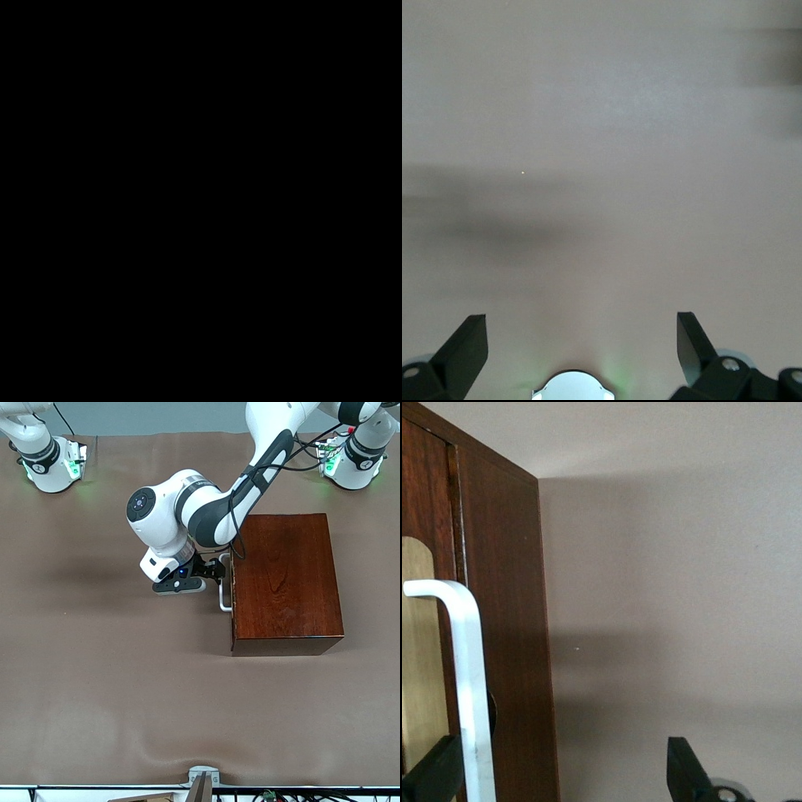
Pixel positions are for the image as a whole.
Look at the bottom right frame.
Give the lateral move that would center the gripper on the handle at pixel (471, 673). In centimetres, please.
4.0 cm left
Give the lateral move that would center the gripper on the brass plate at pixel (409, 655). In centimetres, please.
7.1 cm left
